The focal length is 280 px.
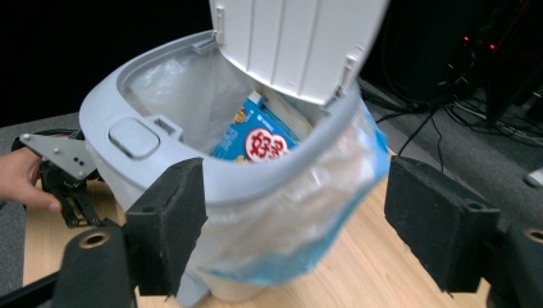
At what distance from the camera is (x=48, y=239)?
385mm

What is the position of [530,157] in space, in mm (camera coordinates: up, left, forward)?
(-19, -1393, 1483)

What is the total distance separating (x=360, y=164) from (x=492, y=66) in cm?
205.6

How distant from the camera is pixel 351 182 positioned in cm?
19.1

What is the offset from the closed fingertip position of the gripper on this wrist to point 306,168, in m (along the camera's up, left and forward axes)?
(-0.003, -0.014, 0.066)

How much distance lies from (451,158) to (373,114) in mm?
472

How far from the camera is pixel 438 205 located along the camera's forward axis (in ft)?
0.24

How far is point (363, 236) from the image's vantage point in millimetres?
408

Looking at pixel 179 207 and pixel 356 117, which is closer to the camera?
pixel 179 207

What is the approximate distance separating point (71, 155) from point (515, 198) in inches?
66.89

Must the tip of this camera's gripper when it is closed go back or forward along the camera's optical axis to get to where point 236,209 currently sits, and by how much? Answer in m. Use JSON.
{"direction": "forward", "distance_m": 0.047}

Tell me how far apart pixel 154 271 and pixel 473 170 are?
5.611 ft

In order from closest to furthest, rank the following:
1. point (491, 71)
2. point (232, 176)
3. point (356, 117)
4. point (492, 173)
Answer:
point (232, 176) < point (356, 117) < point (492, 173) < point (491, 71)

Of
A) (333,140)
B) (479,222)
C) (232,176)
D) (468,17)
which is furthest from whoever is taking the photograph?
(468,17)

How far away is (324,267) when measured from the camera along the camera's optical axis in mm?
375

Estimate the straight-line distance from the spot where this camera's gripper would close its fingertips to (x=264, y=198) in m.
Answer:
0.06

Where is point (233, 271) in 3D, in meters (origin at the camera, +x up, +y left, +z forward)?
(-0.087, 0.028, 0.207)

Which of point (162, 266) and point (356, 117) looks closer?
point (162, 266)

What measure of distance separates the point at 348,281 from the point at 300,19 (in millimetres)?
319

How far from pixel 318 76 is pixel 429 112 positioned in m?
1.74

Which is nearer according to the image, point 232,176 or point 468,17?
point 232,176

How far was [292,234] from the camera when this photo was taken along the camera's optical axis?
18.6cm

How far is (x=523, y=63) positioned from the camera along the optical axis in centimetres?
133.8

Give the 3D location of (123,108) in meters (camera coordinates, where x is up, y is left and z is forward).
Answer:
(0.032, 0.105, 0.197)

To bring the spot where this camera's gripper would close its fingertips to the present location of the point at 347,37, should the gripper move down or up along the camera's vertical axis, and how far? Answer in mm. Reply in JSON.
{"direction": "up", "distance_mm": 93}

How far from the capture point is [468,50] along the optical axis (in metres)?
1.57

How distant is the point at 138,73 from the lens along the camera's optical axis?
251 mm
